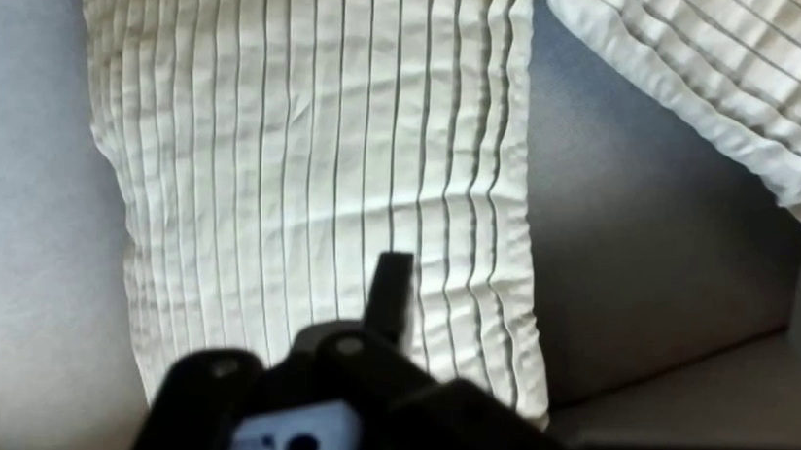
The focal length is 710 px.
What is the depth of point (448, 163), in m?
0.361
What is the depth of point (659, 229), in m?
0.484
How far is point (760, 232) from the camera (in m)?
0.484
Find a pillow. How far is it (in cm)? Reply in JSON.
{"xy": [308, 3], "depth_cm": 35.1}
